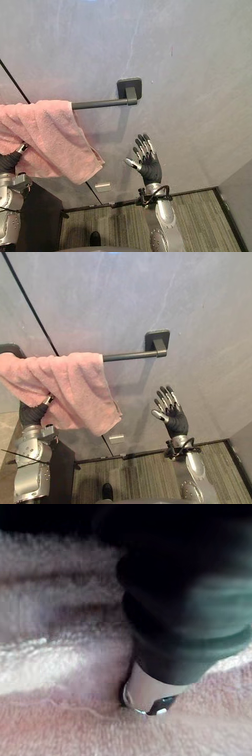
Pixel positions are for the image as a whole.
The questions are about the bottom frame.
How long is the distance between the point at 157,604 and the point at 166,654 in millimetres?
21

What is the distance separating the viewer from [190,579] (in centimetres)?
6.3

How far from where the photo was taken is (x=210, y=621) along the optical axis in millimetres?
65

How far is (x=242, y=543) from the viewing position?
2.11 inches

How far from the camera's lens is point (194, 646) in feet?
0.244

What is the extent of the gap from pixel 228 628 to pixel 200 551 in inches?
1.08

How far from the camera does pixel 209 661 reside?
7.9 cm

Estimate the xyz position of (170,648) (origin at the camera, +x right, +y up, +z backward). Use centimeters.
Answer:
(1.6, -0.7, -7.3)

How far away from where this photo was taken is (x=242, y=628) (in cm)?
7.5

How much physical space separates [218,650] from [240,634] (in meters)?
0.010

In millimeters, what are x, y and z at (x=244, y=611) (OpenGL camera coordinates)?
(36, 5, -63)

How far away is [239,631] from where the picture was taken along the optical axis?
0.252ft

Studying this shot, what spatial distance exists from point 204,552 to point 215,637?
1.22 inches

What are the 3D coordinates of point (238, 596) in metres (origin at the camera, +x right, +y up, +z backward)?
(0.032, 0.009, -0.060)

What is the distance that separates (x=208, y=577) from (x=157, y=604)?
17mm

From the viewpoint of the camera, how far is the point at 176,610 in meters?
0.065

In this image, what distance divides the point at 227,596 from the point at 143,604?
0.026 meters

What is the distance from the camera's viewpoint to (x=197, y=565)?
6.3 cm
